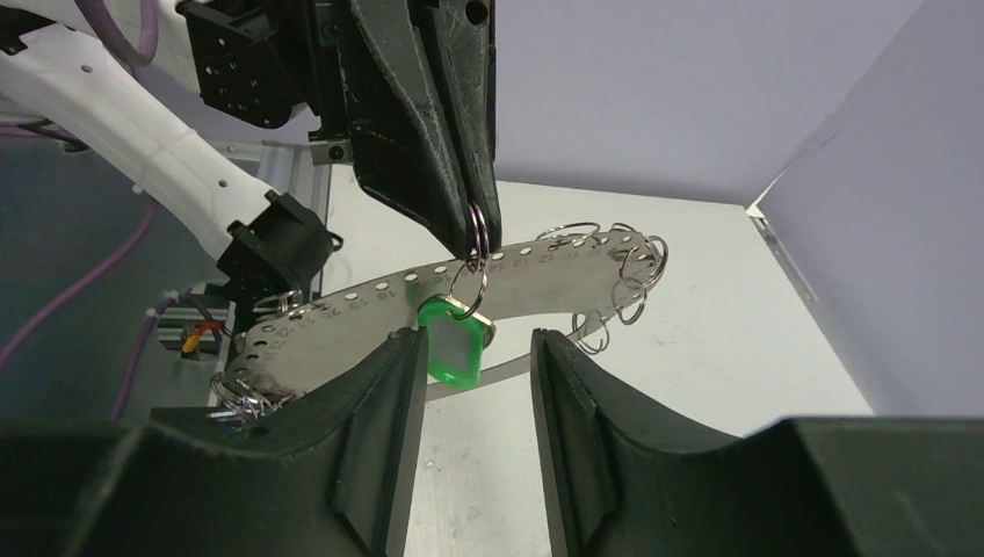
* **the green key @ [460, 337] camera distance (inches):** 6
